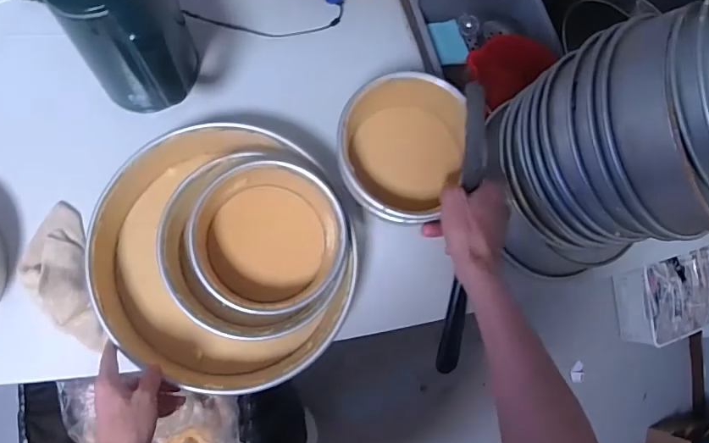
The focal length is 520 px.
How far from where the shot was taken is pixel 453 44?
0.818 meters

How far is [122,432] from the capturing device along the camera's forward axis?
0.431m

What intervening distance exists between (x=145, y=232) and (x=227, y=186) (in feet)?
0.527

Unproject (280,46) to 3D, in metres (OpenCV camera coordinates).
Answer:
(-0.097, -0.251, 0.715)

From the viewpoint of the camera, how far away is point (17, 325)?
0.629 meters

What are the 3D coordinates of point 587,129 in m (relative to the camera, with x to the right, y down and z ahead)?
(0.223, -0.084, 0.450)

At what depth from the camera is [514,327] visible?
43.8 cm

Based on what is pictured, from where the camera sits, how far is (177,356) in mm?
609

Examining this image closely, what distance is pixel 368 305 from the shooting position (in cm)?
68.1

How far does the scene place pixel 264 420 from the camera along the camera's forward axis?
812mm

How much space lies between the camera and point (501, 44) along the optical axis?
0.838 meters

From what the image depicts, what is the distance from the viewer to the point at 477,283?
481 millimetres

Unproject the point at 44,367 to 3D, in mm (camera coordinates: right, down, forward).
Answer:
(-463, 228, 673)
